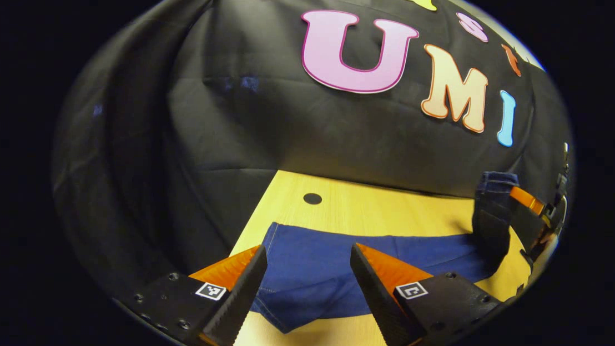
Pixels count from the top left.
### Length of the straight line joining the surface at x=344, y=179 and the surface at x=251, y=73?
482 mm

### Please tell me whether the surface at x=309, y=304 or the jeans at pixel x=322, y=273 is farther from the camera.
The jeans at pixel x=322, y=273

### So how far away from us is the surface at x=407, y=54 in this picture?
322 mm

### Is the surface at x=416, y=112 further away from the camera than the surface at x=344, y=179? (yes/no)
No

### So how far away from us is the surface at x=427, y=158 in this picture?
510 mm

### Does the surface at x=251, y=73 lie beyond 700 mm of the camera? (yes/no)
No

